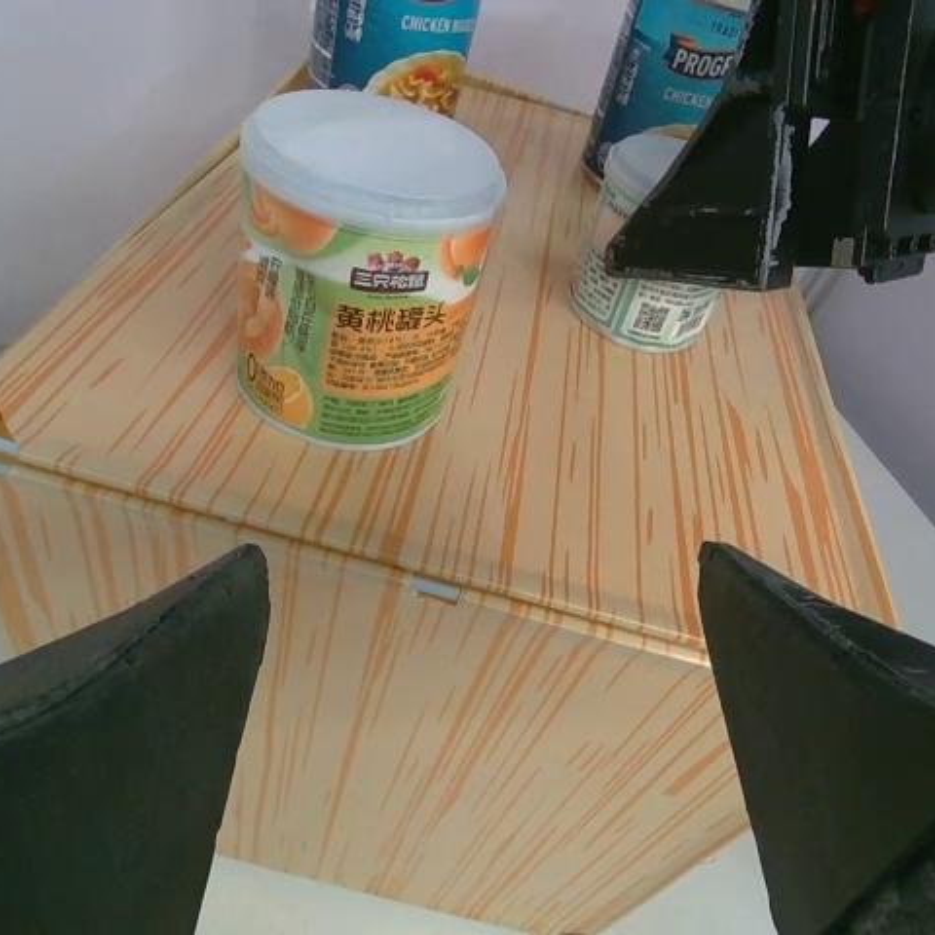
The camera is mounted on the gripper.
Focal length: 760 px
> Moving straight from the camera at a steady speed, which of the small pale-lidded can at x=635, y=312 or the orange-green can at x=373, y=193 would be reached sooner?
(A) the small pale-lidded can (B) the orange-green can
(B)
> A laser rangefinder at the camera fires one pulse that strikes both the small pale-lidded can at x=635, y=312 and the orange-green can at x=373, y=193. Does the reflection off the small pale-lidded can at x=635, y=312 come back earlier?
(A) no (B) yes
(A)
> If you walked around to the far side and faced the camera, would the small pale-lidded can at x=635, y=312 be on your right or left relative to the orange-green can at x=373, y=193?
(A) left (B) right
(A)
